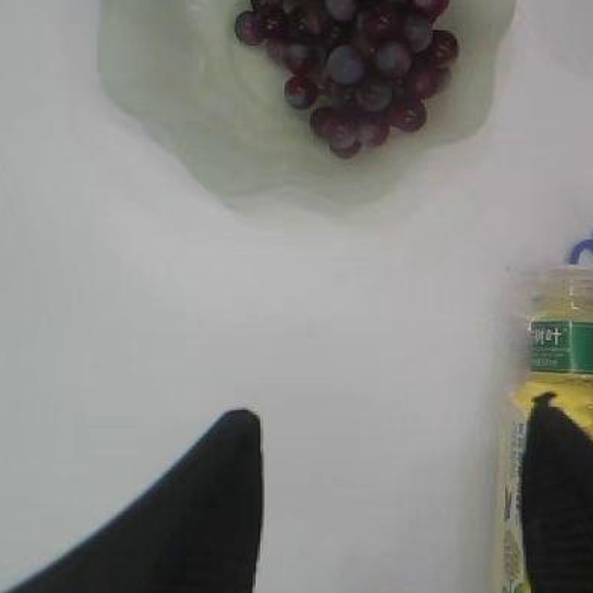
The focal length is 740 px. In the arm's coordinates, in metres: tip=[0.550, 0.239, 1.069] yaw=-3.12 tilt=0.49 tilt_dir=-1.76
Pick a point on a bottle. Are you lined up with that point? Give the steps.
Bottle: at (569, 324)
Going straight down, the gripper lands at: (327, 382)
Offset right in the picture ≈ 0.126 m
Offset up in the picture ≈ 0.032 m
Picture right, in the arm's axes = (cos(yaw), sin(yaw)) = (cos(-3.12), sin(-3.12)) = (-1.000, -0.022)
Picture up, in the arm's axes = (-sin(yaw), cos(yaw)) = (0.022, -1.000)
Move = offset right × picture right + offset up × picture up = 0.126 × (-1.000, -0.022) + 0.032 × (0.022, -1.000) = (-0.125, -0.035) m
Goal = tip + move = (0.550, 0.239) + (-0.125, -0.035) = (0.425, 0.204) m
Distance to move = √((-0.125)² + (-0.035)²) = 0.130 m
Lined up (within 0.02 m)? 0.130 ≥ 0.02, so no
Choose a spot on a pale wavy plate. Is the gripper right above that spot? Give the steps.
Pale wavy plate: at (203, 90)
Going straight down, the gripper lands at: (327, 382)
Offset right in the picture ≈ -0.073 m
Offset up in the picture ≈ 0.166 m
Picture right, in the arm's axes = (cos(yaw), sin(yaw)) = (cos(-3.12), sin(-3.12)) = (-1.000, -0.022)
Picture up, in the arm's axes = (-sin(yaw), cos(yaw)) = (0.022, -1.000)
Move = offset right × picture right + offset up × picture up = -0.073 × (-1.000, -0.022) + 0.166 × (0.022, -1.000) = (0.077, -0.164) m
Goal = tip + move = (0.550, 0.239) + (0.077, -0.164) = (0.627, 0.075) m
Distance to move = √(0.077² + (-0.164)²) = 0.181 m
Lined up (within 0.02 m)? 0.181 ≥ 0.02, so no
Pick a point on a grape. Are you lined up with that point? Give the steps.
Grape: at (344, 64)
Going straight down, the gripper lands at: (327, 382)
Offset right in the picture ≈ 0.003 m
Offset up in the picture ≈ 0.161 m
Picture right, in the arm's axes = (cos(yaw), sin(yaw)) = (cos(-3.12), sin(-3.12)) = (-1.000, -0.022)
Picture up, in the arm's axes = (-sin(yaw), cos(yaw)) = (0.022, -1.000)
Move = offset right × picture right + offset up × picture up = 0.003 × (-1.000, -0.022) + 0.161 × (0.022, -1.000) = (0.001, -0.161) m
Goal = tip + move = (0.550, 0.239) + (0.001, -0.161) = (0.551, 0.078) m
Distance to move = √(0.001² + (-0.161)²) = 0.161 m
Lined up (within 0.02 m)? 0.161 ≥ 0.02, so no
